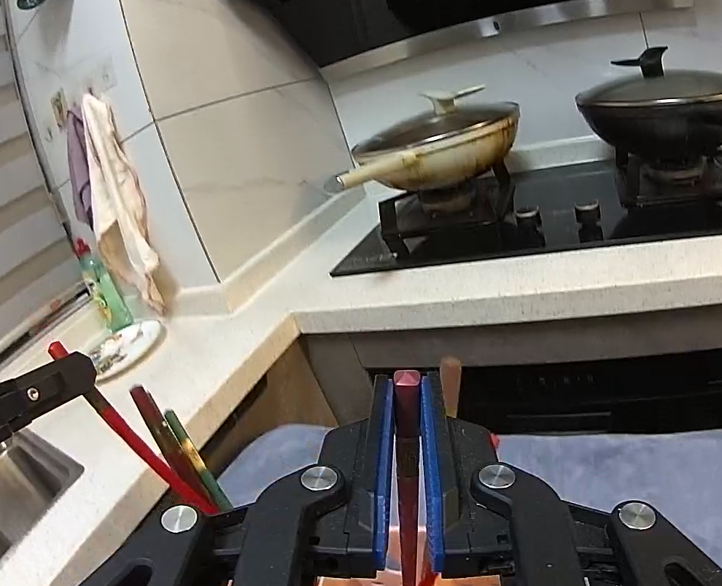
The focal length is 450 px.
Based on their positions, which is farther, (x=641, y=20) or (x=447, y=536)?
(x=641, y=20)

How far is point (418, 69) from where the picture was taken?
991mm

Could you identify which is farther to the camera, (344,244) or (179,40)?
(344,244)

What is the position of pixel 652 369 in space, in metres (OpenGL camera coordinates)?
(0.388, -0.108, -0.512)

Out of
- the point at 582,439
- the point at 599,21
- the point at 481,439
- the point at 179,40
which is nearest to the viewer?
the point at 481,439

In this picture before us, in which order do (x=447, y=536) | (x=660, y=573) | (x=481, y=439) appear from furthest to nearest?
(x=481, y=439), (x=447, y=536), (x=660, y=573)

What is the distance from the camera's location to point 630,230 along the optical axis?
21.93 inches

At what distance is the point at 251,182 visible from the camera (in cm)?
85.1

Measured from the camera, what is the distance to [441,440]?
93 millimetres

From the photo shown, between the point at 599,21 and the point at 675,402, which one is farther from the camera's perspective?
the point at 599,21

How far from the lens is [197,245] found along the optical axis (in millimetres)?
745

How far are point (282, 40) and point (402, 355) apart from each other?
78.2 cm

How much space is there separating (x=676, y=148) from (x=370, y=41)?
702 mm

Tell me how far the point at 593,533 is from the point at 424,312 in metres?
0.536

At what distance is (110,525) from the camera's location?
0.395 m

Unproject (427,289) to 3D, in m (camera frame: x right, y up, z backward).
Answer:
(0.092, 0.004, -0.622)

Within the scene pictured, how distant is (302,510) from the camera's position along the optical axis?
7.3cm

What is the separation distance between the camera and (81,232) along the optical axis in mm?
879

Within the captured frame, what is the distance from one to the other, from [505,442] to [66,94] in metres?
0.978

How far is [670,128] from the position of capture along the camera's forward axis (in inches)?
19.74

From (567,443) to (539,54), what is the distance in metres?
0.857

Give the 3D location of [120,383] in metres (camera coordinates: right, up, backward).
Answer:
(-0.411, -0.153, -0.682)

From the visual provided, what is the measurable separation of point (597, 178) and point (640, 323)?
41.0 cm
